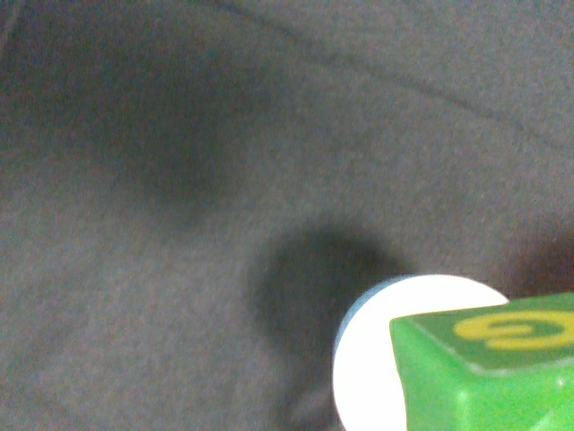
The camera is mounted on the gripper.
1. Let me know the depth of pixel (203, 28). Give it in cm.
Around 21.8 centimeters.
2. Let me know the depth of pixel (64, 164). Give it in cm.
Around 22.0 centimeters.
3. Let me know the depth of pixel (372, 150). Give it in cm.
Around 21.7 centimeters.
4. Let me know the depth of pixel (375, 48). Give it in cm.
Around 21.7 centimeters.
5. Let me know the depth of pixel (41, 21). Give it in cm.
Around 22.0 centimeters.
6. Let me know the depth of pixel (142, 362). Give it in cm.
Around 22.0 centimeters.
